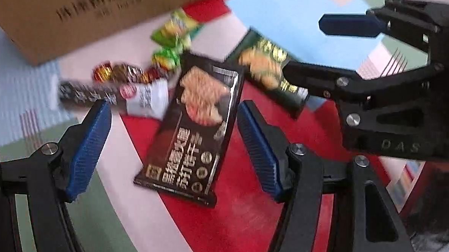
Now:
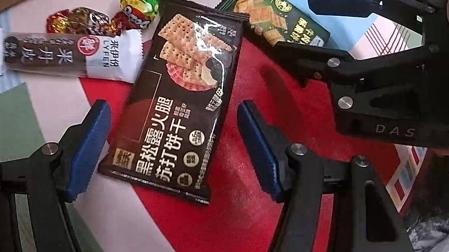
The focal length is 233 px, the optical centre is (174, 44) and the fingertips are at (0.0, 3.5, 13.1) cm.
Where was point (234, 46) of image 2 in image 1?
[236, 91]
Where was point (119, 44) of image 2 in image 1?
[151, 90]
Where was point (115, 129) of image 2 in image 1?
[148, 152]
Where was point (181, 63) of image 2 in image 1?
[196, 104]
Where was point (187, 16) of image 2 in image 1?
[201, 67]
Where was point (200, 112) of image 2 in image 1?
[209, 139]
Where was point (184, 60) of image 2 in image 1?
[198, 102]
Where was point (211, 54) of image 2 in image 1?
[218, 97]
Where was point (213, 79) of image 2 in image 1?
[220, 116]
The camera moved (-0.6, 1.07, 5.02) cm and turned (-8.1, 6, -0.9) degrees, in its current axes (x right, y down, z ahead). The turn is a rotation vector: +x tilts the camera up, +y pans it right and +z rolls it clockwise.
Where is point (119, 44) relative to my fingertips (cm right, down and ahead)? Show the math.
Same point in image 1: (151, 90)
Lens distortion: too large to triangulate
Depth: about 13.5 cm
Right of the camera = (x - centre x) * depth / focal length = (119 - 174) * 13.5 / 233 = -3.2 cm
Down from the camera = (y - centre y) * depth / focal length = (44 - 44) * 13.5 / 233 = 0.0 cm
Offset = (right, down, depth) - fingertips = (-3.2, 0.0, 13.5) - (0.0, 3.5, 13.1) = (-3.2, -3.5, 0.4) cm
Would the fingertips close on that exact spot? no
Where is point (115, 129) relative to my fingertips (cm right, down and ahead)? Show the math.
Same point in image 1: (148, 152)
Lens distortion: too large to triangulate
Depth: about 11.7 cm
Right of the camera: about -3.1 cm
Down from the camera: about 4.6 cm
Offset = (right, down, depth) - fingertips = (-3.1, 4.6, 11.7) - (0.0, 3.5, 13.1) = (-3.1, 1.1, -1.4) cm
Would the fingertips close on that exact spot? maybe
